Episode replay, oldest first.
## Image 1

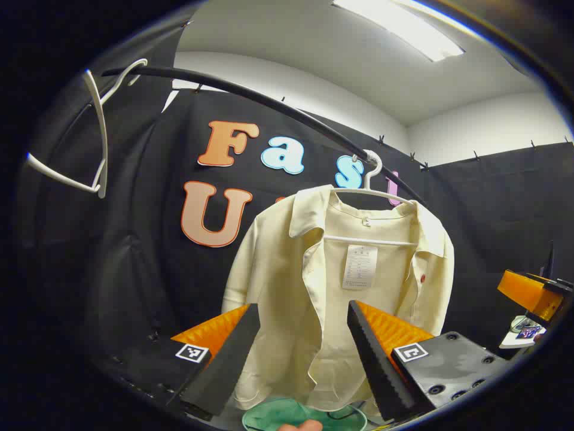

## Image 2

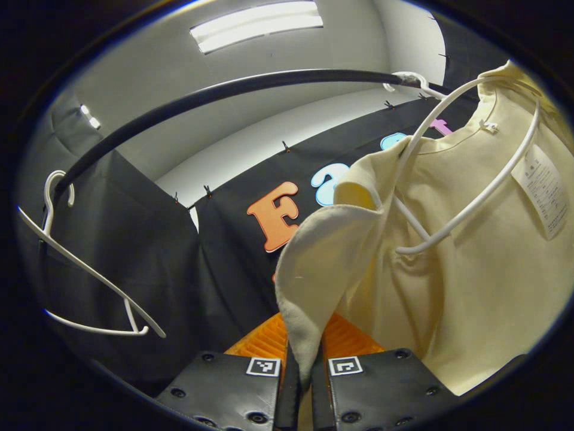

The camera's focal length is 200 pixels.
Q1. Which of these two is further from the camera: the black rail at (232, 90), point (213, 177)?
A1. point (213, 177)

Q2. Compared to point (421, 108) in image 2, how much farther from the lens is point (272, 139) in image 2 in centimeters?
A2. around 70.2 cm

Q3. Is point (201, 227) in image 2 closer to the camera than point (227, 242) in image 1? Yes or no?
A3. no

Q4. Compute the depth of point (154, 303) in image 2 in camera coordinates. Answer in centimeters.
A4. around 49.5 cm

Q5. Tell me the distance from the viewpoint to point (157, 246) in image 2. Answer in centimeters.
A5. around 69.7 cm

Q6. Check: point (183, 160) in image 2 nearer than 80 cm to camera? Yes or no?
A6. no

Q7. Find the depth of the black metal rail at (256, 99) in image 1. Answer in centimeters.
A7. around 20.0 cm

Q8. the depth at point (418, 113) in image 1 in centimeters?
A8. around 186.8 cm

